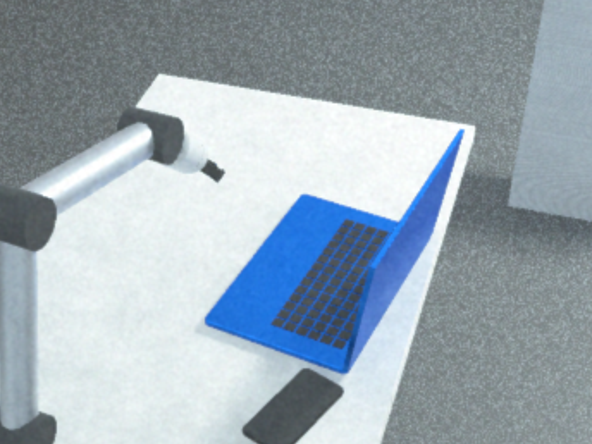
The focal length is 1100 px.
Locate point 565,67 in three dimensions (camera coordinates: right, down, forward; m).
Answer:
(0.645, -0.368, 2.667)

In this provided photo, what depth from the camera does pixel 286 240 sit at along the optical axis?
169.0cm

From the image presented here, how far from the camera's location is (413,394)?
96.07 inches

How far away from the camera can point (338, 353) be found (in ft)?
4.935

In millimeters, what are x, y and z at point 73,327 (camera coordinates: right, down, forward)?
(-318, 151, 1555)

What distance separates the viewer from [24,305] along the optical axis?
1143 millimetres

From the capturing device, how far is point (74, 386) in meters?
1.468

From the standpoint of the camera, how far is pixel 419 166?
1861 millimetres

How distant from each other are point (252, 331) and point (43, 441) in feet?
1.284

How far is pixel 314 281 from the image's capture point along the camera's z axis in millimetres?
1618

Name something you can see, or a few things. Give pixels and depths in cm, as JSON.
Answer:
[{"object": "phone", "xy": [293, 412], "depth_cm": 142.7}, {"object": "laptop", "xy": [327, 274], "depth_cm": 163.0}]

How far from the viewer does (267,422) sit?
1.412m
